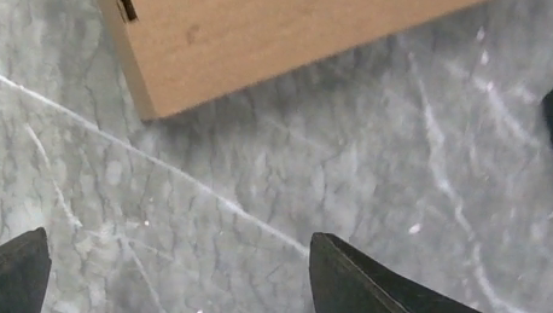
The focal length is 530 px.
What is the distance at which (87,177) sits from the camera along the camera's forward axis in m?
0.207

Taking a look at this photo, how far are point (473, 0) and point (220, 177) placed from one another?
0.377ft

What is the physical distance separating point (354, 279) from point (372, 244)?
14.5 centimetres

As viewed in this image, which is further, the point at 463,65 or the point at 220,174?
the point at 463,65

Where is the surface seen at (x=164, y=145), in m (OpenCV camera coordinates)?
(-0.047, -0.005, 0.216)

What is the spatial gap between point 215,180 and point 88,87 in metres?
0.065

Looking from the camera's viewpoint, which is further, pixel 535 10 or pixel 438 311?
pixel 535 10

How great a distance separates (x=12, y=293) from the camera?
112mm

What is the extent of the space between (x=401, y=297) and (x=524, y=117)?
20.1cm

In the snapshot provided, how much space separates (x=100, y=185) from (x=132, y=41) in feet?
0.246

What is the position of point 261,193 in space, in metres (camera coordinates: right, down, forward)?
(-0.007, 0.017, 0.231)

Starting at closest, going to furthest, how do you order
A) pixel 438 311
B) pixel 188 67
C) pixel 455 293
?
pixel 438 311
pixel 188 67
pixel 455 293

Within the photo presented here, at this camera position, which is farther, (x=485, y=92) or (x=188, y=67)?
(x=485, y=92)

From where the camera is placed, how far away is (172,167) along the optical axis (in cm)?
21.8

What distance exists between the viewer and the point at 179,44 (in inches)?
6.42

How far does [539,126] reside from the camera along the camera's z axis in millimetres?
272

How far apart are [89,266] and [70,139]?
5.4 centimetres

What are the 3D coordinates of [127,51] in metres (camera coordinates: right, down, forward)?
(-0.050, -0.035, 0.173)

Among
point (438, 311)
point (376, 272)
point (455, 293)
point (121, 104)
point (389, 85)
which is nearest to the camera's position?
point (438, 311)

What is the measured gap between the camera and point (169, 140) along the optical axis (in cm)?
21.6

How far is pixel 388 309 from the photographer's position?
0.092m

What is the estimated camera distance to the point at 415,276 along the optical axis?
260 millimetres

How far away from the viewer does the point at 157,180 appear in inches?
8.51
